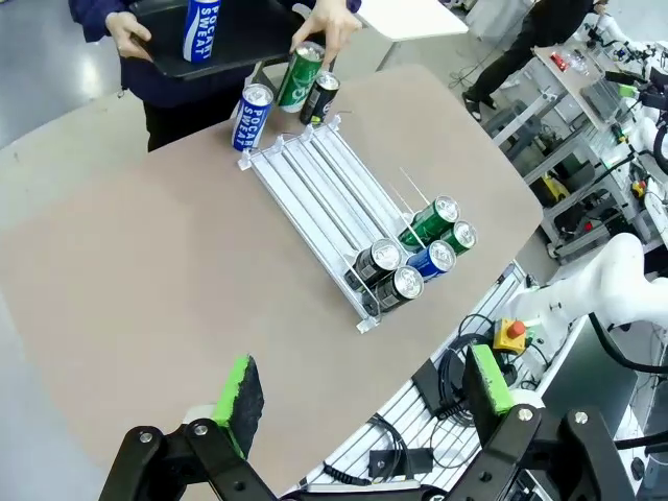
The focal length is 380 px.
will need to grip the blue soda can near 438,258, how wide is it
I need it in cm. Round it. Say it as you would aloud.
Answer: Six centimetres.
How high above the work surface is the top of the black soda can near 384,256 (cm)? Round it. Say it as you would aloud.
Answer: Thirteen centimetres.
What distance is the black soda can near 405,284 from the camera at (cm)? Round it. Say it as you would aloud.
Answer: Fifty-five centimetres.
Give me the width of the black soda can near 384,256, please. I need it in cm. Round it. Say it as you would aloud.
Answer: Five centimetres.
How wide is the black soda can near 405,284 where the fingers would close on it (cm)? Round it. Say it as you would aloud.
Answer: Five centimetres.
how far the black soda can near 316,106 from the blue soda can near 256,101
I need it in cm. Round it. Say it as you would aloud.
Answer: Seventeen centimetres.
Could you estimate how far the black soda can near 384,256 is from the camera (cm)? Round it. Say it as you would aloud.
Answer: Fifty-five centimetres.
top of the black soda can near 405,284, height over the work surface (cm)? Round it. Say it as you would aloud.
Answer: Thirteen centimetres.
